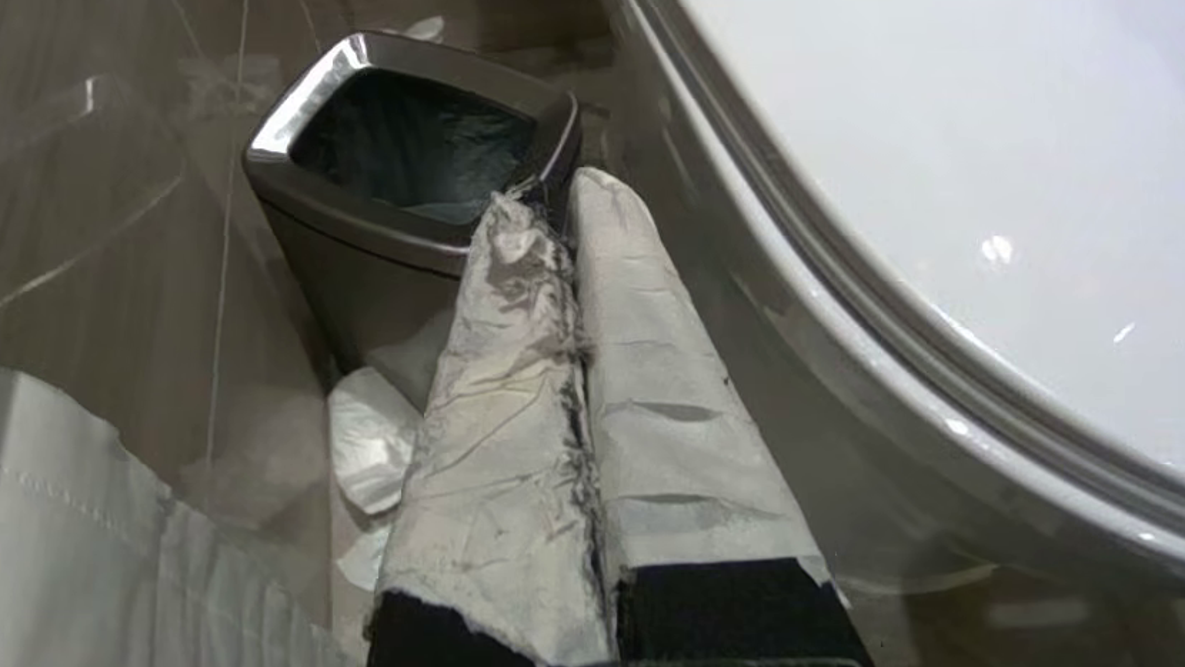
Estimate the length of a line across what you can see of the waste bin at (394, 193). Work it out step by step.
Physical span ≈ 25.5 cm
Edge pixels: (311, 305), (494, 63)
Span in the image = √((494 − 311)² + (305 − 63)²) = 303 px
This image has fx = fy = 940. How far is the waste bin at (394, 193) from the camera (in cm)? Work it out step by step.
Distance = focal length × physical span ÷ span in the image = 940 × 25.5 ÷ 303 = 79.1 cm
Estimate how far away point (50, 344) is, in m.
0.429
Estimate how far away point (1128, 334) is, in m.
0.374
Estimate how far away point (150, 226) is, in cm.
56.5
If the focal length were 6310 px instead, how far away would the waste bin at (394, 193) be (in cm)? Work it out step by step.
Distance = focal length × physical span ÷ span in the image = 6310 × 25.5 ÷ 303 = 531.0 cm
